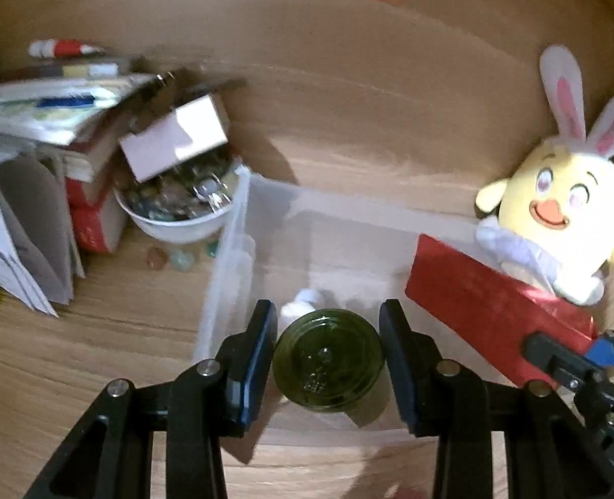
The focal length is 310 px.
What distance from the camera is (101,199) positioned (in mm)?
188

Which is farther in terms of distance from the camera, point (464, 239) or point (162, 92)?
point (464, 239)

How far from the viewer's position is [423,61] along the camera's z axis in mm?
227

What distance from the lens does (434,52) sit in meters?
0.22

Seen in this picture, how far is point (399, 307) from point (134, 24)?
274 millimetres

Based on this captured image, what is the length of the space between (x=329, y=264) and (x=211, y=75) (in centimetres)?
19.1

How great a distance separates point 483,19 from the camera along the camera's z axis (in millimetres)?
190

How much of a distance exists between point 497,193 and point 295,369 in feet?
1.11

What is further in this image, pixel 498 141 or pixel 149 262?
pixel 498 141

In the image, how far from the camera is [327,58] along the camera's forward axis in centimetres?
22.4

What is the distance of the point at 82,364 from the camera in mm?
163

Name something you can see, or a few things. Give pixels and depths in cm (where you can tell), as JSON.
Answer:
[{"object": "clear bin", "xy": [228, 257]}, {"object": "green jar", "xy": [328, 362], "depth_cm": 10.5}]

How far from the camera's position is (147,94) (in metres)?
0.19

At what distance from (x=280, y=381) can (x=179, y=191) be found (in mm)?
151

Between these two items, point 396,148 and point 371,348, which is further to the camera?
point 396,148

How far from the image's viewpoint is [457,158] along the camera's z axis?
0.31m

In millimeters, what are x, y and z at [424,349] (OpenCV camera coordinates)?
(35, 31, 86)

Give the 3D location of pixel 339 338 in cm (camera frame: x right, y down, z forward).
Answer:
(1.1, 3.2, 10.8)
